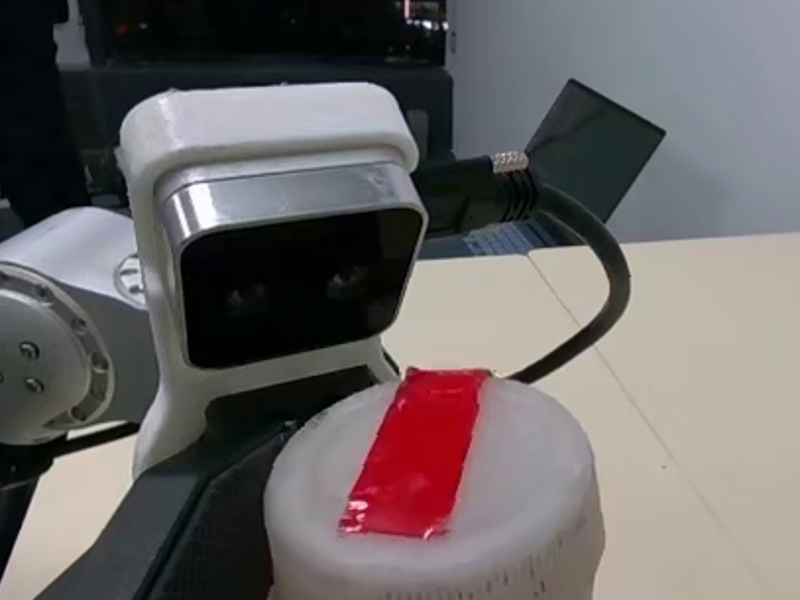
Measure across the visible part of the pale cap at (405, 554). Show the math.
True size ≈ 3.5 cm
Edges: (274, 562), (602, 544)
Size in the image = √((602 - 274)² + (562 - 544)²) = 328 px
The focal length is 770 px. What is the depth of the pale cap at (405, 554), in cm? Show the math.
Depth = focal length · true size / size in the image = 770 · 3.5 / 328 = 8.2 cm
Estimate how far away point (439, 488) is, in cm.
8.1
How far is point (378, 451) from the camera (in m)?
0.086
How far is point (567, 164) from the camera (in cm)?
94.6
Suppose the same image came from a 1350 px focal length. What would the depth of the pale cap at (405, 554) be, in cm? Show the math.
Depth = focal length · true size / size in the image = 1350 · 3.5 / 328 = 14.4 cm
